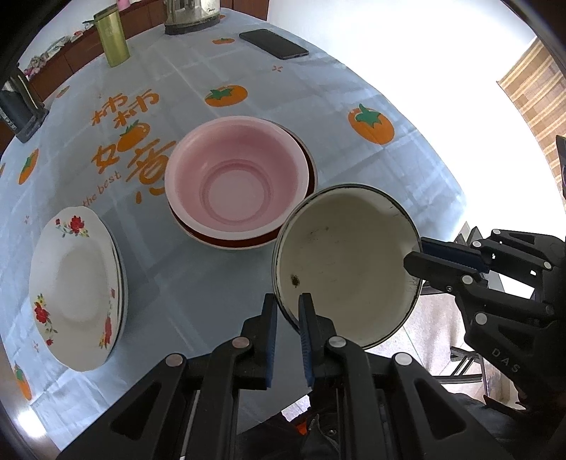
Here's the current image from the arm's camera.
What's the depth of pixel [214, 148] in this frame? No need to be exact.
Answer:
Roughly 18 cm from the viewpoint.
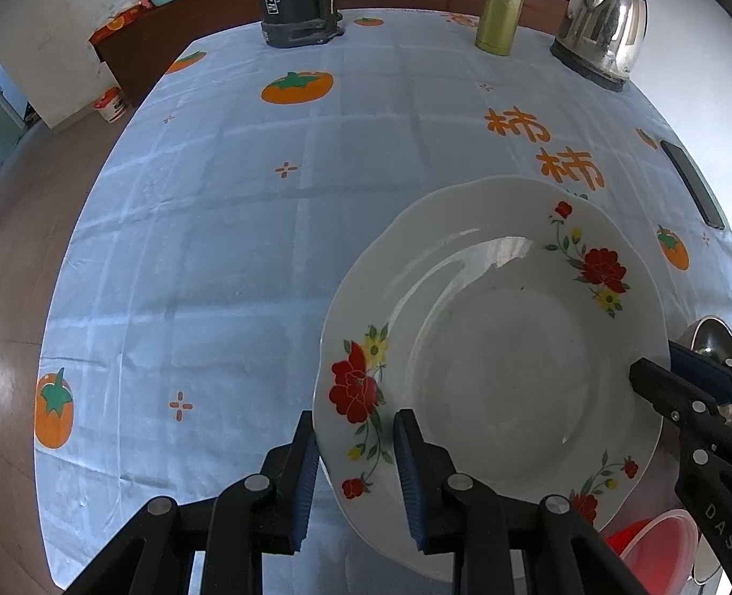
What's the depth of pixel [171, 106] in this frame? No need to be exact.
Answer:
Roughly 36 cm from the viewpoint.
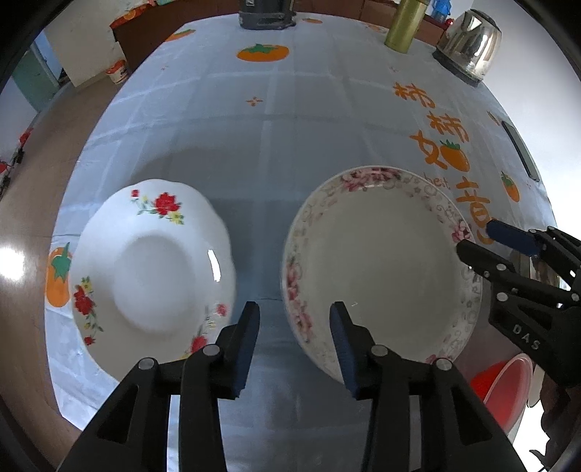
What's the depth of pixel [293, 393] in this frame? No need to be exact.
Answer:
Roughly 15 cm from the viewpoint.
